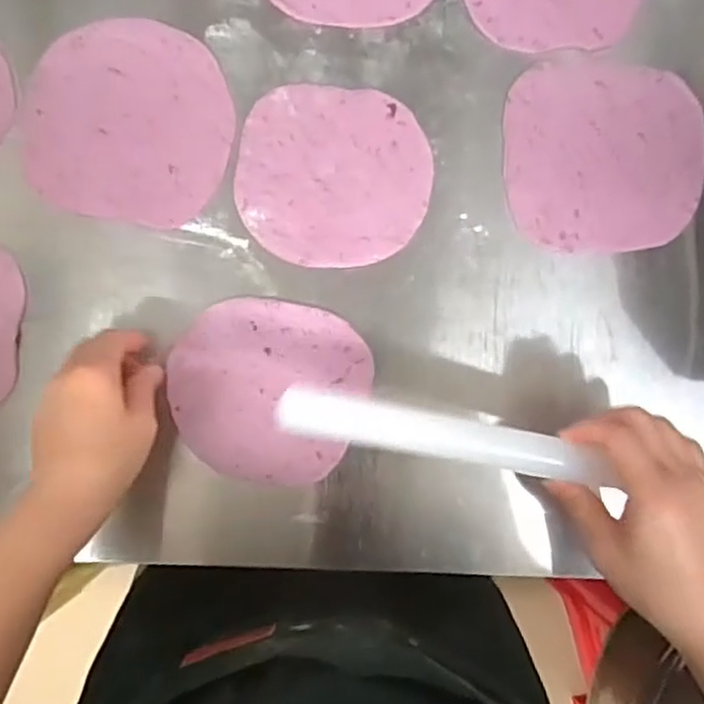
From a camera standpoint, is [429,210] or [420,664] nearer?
[420,664]

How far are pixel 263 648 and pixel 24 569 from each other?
16.3 centimetres

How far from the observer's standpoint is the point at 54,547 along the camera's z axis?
35.0 cm

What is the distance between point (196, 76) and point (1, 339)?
23.5cm

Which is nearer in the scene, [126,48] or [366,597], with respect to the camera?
[126,48]

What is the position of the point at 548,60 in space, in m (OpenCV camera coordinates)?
(0.140, -0.207, 0.491)

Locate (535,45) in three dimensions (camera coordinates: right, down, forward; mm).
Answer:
(131, -219, 492)

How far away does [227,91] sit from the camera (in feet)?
1.595

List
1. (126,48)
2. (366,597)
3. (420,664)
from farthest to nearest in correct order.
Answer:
(366,597), (126,48), (420,664)

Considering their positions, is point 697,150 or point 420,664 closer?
point 420,664

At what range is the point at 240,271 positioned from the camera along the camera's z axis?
0.492 metres

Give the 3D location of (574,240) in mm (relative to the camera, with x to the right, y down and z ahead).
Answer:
(159, -80, 498)

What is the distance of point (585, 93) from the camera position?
49.5cm

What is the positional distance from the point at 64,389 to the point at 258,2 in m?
0.308

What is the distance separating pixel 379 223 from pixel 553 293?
0.449 feet

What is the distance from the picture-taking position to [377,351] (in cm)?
51.2

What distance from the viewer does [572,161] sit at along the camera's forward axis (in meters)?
0.495

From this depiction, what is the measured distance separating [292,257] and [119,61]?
0.612 feet

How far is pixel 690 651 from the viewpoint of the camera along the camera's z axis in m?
0.373

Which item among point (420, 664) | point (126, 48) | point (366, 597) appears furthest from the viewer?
point (366, 597)

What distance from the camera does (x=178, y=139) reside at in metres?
0.485

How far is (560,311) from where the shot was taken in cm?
50.6

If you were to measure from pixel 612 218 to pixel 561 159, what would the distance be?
0.055 m
